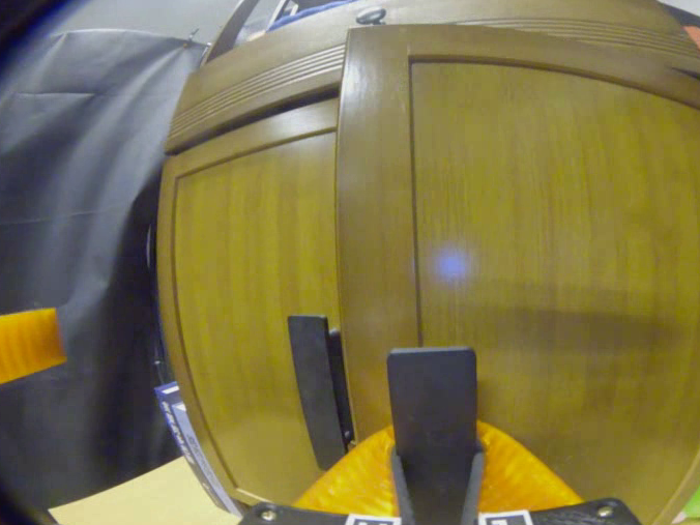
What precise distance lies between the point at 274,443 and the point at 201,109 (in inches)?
15.71

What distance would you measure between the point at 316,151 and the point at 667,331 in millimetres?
262

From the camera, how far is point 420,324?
0.140 m

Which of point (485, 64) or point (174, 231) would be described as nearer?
point (485, 64)

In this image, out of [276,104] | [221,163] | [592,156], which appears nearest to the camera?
[592,156]

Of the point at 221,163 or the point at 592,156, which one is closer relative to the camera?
the point at 592,156

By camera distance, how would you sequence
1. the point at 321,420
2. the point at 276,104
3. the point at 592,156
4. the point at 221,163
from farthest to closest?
the point at 221,163, the point at 276,104, the point at 321,420, the point at 592,156

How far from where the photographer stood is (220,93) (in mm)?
297

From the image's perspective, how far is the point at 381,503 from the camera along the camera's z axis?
0.071 metres

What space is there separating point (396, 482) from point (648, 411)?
142mm

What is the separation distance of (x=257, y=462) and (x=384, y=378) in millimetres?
278

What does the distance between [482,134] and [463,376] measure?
116mm

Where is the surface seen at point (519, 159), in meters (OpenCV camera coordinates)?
(0.071, -0.053, 0.125)

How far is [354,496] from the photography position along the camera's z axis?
7.6 centimetres

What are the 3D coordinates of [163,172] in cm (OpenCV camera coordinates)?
(-22.8, -12.1, 33.7)

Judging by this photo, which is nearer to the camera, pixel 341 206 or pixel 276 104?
pixel 341 206

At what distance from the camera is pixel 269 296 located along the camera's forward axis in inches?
10.42

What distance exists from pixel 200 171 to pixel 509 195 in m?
0.296

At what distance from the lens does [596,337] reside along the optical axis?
11.4 centimetres

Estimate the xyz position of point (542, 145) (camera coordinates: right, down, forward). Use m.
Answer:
(0.081, -0.062, 0.121)

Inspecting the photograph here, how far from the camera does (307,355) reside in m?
0.205

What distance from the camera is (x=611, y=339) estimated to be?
0.112m

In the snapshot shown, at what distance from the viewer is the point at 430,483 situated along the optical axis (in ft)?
0.300
